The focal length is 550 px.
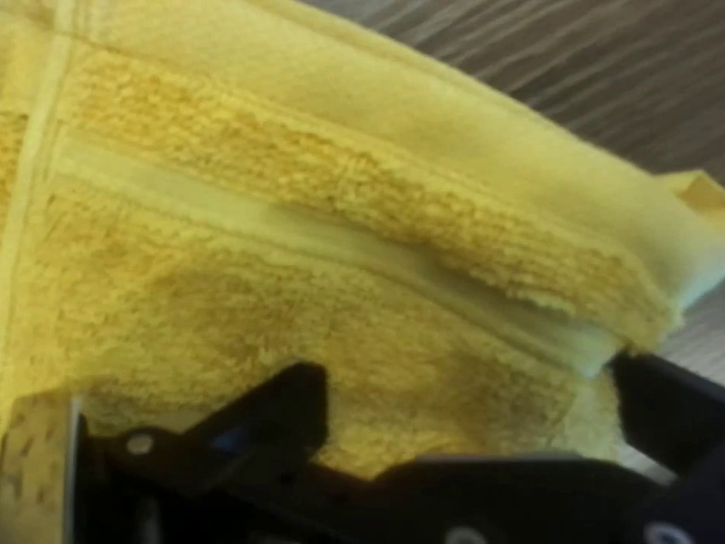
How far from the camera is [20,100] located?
11.7 cm

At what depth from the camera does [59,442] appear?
0.090 metres

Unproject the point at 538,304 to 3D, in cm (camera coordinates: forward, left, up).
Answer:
(12.7, -4.0, -0.7)

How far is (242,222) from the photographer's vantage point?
123 mm

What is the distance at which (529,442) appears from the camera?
0.135 meters

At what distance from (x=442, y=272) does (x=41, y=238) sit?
0.090m

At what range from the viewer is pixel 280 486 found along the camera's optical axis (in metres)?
0.083

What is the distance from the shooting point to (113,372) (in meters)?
0.127

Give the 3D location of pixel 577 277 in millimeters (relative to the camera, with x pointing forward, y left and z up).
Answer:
(124, -47, -1)

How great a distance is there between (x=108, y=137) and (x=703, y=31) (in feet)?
0.457

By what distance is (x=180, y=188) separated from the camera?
121 mm

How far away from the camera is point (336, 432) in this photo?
0.437 ft

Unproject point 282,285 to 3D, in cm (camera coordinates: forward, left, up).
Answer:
(12.7, 1.8, -0.3)

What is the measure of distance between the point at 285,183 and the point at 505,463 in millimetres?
72

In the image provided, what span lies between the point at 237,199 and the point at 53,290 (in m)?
0.047

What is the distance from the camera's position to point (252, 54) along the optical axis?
0.118 meters

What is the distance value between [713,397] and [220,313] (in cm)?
10.3

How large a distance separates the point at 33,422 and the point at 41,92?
0.070 metres
